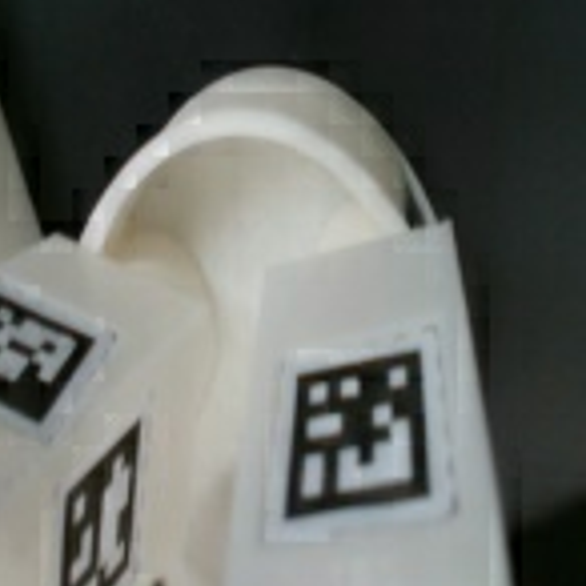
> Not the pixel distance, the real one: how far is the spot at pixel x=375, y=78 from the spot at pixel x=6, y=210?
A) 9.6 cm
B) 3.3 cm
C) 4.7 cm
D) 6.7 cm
A
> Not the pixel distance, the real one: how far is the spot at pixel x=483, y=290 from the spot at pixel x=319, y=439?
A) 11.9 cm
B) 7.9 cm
B
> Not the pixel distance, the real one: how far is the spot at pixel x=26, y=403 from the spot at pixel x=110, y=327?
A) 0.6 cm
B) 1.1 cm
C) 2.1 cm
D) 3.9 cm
C
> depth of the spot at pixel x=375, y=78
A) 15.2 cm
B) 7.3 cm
A
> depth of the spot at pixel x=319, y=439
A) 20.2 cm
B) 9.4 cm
B
